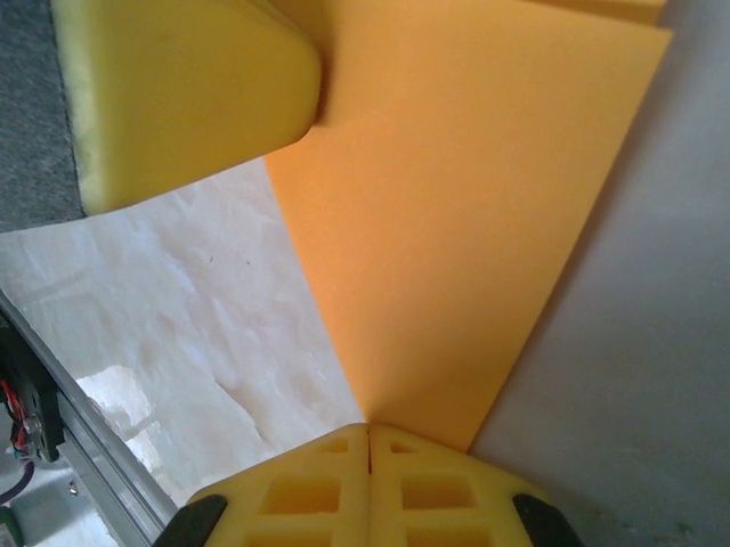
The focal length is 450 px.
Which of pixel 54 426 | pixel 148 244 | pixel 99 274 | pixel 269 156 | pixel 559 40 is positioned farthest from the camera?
pixel 54 426

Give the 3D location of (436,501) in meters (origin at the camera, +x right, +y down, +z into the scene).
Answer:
(0.012, 0.036, 0.072)

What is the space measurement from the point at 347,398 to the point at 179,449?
3.99 inches

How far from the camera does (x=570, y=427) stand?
6.6 cm

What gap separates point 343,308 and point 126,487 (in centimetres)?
20.7

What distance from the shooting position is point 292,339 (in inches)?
4.12

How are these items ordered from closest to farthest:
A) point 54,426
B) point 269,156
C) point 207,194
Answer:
point 269,156 → point 207,194 → point 54,426

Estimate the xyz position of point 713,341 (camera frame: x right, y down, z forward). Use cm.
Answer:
(4.1, 0.7, 5.2)

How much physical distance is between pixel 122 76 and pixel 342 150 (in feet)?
0.119

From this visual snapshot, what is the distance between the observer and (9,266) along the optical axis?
0.275m

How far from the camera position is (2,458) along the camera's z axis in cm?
34.6

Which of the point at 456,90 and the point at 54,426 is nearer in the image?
the point at 456,90

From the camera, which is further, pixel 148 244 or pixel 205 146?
pixel 148 244

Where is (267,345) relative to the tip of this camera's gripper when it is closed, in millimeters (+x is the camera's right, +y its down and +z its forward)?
(-25, -18, 19)

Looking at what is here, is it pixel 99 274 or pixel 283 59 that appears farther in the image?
pixel 99 274

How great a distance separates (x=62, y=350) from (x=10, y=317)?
0.347ft

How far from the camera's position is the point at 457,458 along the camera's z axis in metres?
0.075

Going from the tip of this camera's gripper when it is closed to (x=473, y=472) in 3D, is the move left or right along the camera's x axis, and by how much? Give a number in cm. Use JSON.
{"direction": "right", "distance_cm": 1.6}

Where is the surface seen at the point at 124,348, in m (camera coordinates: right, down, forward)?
(-0.096, 0.028, 0.177)

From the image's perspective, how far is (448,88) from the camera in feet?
0.211

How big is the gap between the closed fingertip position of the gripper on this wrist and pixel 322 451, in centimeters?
1.8

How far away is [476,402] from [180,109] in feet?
0.208

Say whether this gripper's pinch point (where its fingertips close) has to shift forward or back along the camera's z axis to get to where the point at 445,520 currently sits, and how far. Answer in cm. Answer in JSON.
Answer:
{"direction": "back", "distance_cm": 3.5}

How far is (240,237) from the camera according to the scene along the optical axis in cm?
10.8

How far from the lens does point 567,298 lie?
62 millimetres

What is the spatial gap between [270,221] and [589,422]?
72 mm

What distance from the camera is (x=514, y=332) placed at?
67 millimetres
